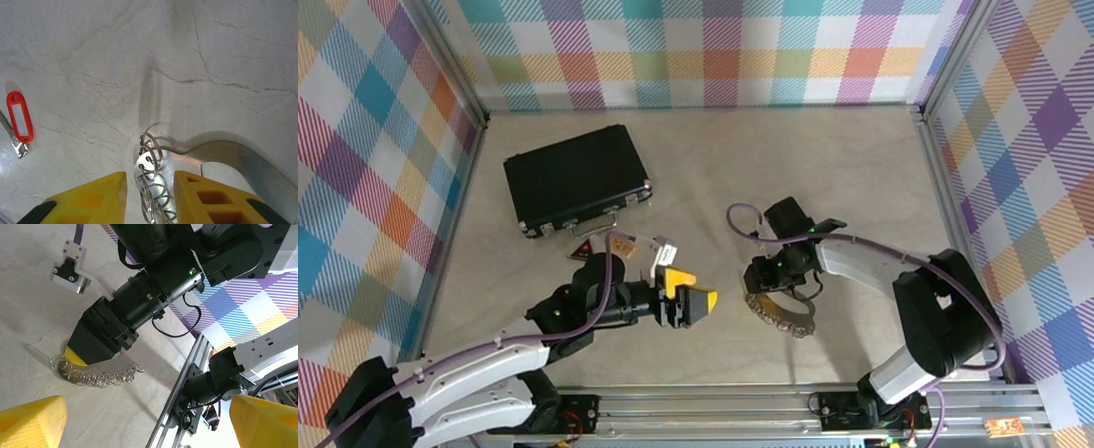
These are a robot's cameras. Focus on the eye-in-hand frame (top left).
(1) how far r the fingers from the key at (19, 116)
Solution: 142 millimeters
